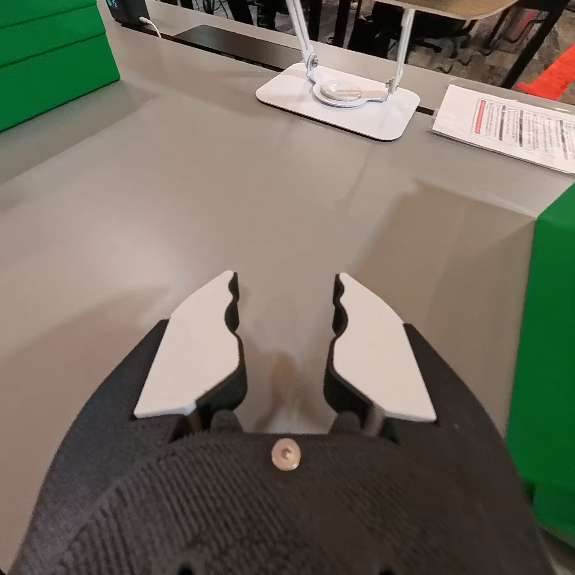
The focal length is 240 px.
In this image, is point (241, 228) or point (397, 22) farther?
point (397, 22)

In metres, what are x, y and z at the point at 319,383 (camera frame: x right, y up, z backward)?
(0.022, -0.066, -0.166)

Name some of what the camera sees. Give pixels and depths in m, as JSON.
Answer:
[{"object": "green bin", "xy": [553, 342], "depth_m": 0.153}, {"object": "grey table", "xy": [186, 202], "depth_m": 0.247}, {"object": "printed sheet", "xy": [510, 124], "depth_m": 0.361}]

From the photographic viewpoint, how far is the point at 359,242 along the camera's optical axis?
23.2 centimetres

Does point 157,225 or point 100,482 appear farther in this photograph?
point 157,225

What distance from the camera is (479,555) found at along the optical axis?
0.127 feet

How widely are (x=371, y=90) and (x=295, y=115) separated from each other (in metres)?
0.139

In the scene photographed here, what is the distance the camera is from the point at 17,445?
140mm

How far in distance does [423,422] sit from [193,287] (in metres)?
0.180

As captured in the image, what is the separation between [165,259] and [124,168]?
5.64 inches

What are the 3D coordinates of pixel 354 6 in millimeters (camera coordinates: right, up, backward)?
(805, 3385, -2902)

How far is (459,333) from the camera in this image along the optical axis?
0.190m

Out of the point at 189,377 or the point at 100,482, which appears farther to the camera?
the point at 189,377

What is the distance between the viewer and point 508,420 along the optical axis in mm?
160

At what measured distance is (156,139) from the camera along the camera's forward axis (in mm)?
299

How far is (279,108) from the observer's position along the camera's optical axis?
35.3cm

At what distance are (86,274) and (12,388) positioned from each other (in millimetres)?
88

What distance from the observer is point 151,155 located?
0.927 feet
